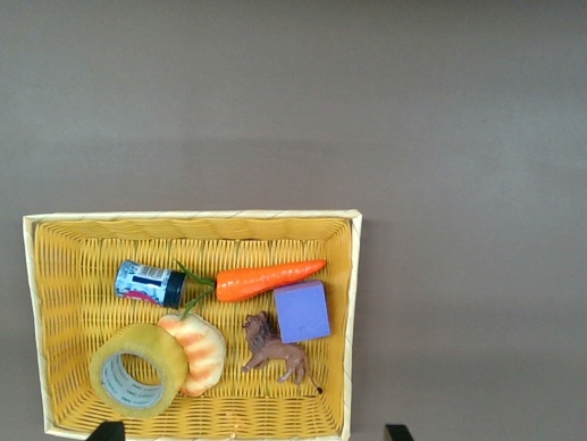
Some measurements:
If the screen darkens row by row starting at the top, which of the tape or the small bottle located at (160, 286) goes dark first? the small bottle
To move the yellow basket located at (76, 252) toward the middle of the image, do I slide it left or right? right
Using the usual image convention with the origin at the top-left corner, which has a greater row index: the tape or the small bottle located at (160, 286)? the tape
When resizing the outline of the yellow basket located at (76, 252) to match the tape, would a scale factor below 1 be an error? no
